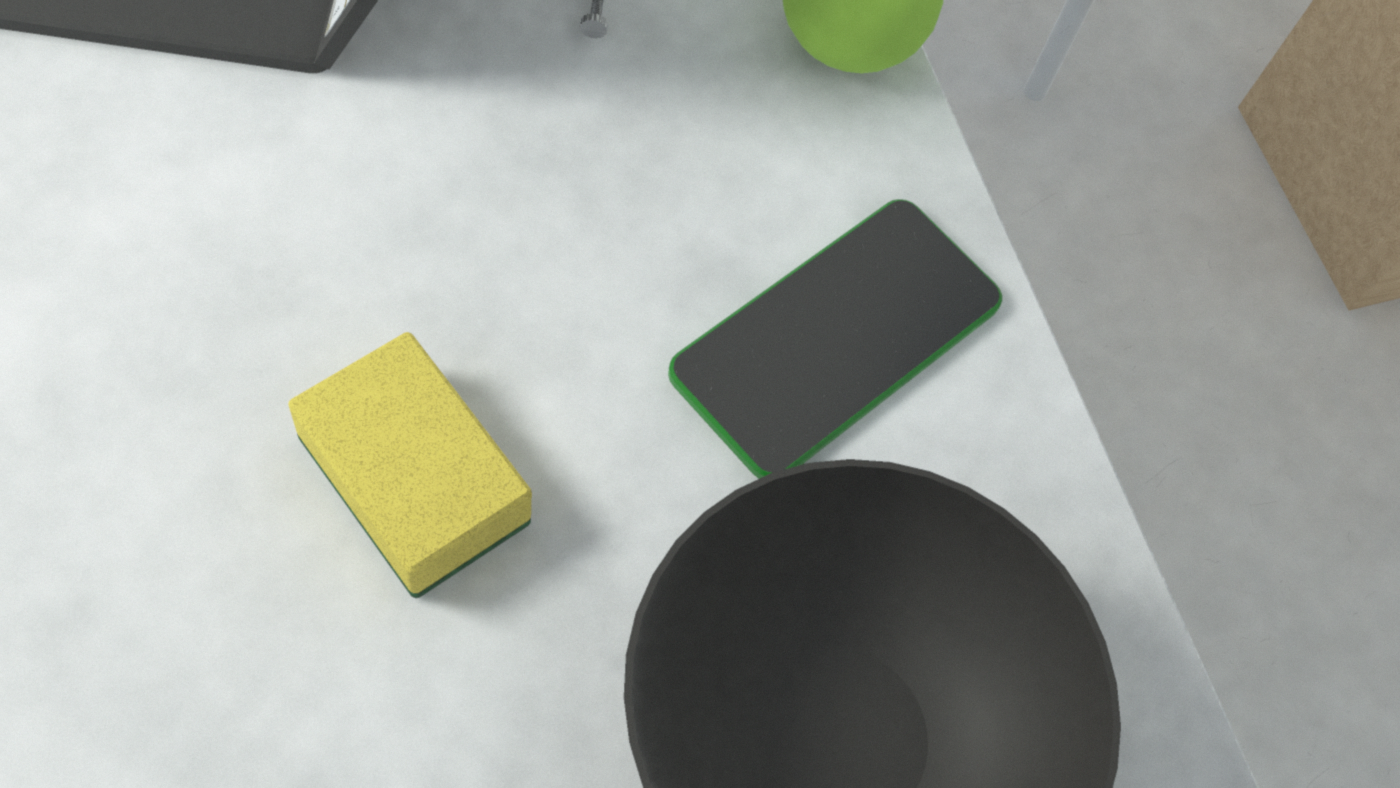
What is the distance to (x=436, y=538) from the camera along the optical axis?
619 mm

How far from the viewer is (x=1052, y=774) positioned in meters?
0.601

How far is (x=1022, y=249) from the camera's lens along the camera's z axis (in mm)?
1746

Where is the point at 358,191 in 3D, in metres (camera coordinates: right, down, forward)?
(-0.163, -0.097, 0.729)

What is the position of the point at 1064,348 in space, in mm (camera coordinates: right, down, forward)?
(405, -51, 1694)

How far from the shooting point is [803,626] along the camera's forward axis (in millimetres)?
651

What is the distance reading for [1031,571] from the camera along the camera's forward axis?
0.614 metres

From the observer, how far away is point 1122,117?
72.69 inches

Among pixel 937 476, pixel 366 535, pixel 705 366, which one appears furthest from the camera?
pixel 705 366

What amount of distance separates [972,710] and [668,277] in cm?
24.5

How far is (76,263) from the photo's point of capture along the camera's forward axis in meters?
0.696

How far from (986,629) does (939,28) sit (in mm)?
1365

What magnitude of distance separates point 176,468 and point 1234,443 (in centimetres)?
129.3

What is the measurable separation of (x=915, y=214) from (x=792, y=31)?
0.375 feet

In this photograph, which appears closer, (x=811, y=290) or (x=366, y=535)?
(x=366, y=535)

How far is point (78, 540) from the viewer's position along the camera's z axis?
2.098 feet

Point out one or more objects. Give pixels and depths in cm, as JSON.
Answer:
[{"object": "sponge", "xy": [412, 463], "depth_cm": 63.2}]
